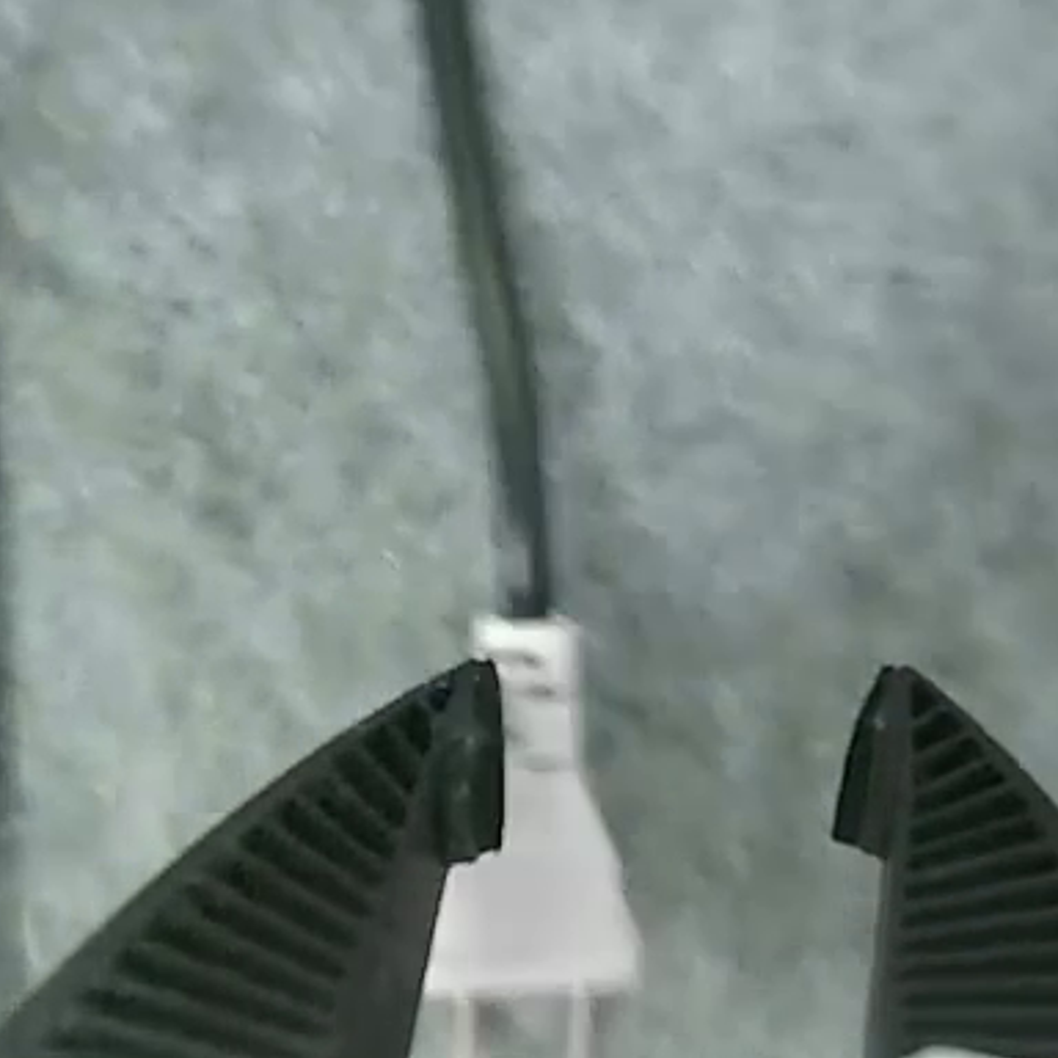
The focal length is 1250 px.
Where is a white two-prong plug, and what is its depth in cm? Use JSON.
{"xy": [533, 918], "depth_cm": 14.5}
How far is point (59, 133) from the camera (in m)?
0.129
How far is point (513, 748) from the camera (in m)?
0.143
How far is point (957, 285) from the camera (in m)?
0.149
